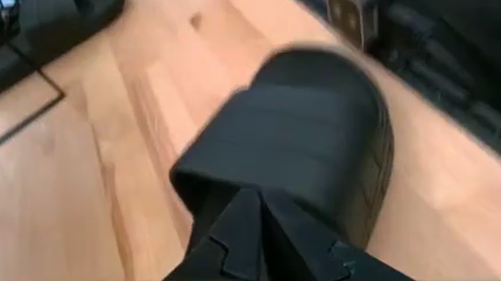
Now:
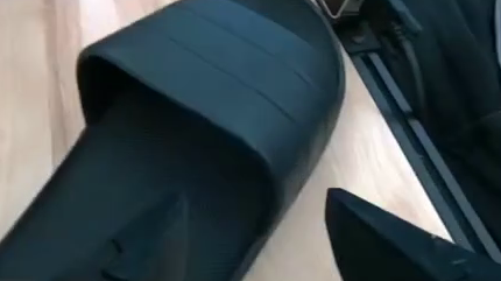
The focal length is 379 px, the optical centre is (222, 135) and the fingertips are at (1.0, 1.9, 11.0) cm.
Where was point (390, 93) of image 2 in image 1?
[442, 89]
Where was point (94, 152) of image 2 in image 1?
[203, 235]
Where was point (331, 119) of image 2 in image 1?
[377, 143]
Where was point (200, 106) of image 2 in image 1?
[259, 181]
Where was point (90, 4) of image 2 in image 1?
[173, 125]
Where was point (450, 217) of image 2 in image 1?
out of view
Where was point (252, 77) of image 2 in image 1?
[292, 142]
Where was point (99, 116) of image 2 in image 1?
[198, 210]
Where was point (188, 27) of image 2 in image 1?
[235, 125]
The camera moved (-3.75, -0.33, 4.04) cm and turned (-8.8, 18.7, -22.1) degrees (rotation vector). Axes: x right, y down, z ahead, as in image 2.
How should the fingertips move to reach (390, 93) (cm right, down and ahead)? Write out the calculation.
In image 1: (442, 89)
Lens distortion: small
Without the rotation = (442, 89) rotated by (8.8, -18.7, 22.1) degrees = (314, 95)
Parallax in x = 314 - 390 = -76 px
Pixels from centre = 314 - 222 = 92 px
Depth = (focal length × move right - pixels from centre × move ahead) / parallax = (379 × (-3.75) - 92 × 4.04) / (-76) = (-1421.25 - 371.68) / (-76) = -1792.93 / (-76) = 23.6 cm
Right of the camera = (x - centre x) × depth / focal length = (390 - 222) × 23.6 / 379 = 10.5 cm
Down from the camera = (y - centre y) × depth / focal length = (93 - 135) × 23.6 / 379 = -2.6 cm
From the fingertips = (right, down, depth) - fingertips = (10.5, -2.6, 23.6) - (1.0, 1.9, 11.0) = (9.5, -4.5, 12.6) cm
Between the fingers? no
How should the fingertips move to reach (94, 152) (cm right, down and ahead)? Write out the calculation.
In image 1: (203, 235)
Lens distortion: small
Without the rotation = (203, 235) rotated by (8.8, -18.7, 22.1) degrees = (49, 142)
Parallax in x = 49 - 94 = -45 px
Pixels from centre = 49 - 222 = -173 px
Depth = (focal length × move right - pixels from centre × move ahead) / parallax = (379 × (-3.75) - (-173) × 4.04) / (-45) = (-1421.25 - (-698.92)) / (-45) = -722.33 / (-45) = 16.1 cm
Right of the camera = (x - centre x) × depth / focal length = (94 - 222) × 16.1 / 379 = -5.4 cm
Down from the camera = (y - centre y) × depth / focal length = (152 - 135) × 16.1 / 379 = 0.7 cm
From the fingertips = (right, down, depth) - fingertips = (-5.4, 0.7, 16.1) - (1.0, 1.9, 11.0) = (-6.4, -1.2, 5.1) cm
Between the fingers? no
